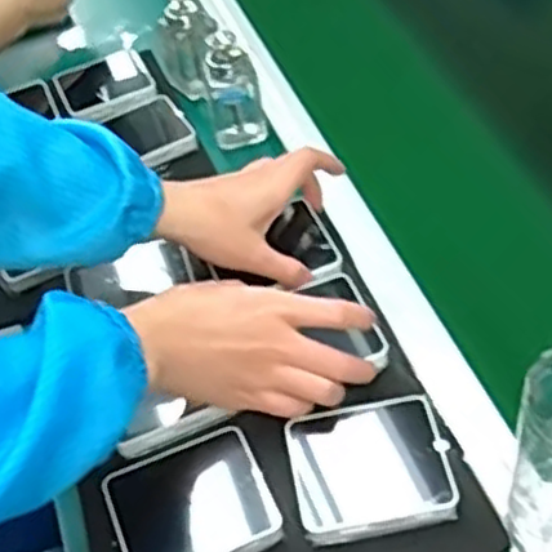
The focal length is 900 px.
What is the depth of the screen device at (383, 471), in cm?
58.6
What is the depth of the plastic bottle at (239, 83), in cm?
92.1
